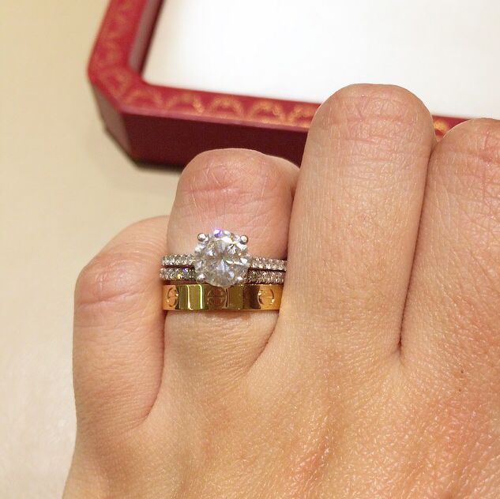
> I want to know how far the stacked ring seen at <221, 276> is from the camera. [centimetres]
about 11.5 cm
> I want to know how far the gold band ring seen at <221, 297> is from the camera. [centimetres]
about 11.8 cm
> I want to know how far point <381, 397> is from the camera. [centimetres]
about 11.6 cm
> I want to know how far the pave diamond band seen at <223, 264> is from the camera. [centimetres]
about 11.4 cm
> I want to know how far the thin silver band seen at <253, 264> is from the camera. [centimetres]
about 11.8 cm
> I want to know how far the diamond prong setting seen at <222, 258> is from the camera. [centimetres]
about 11.4 cm
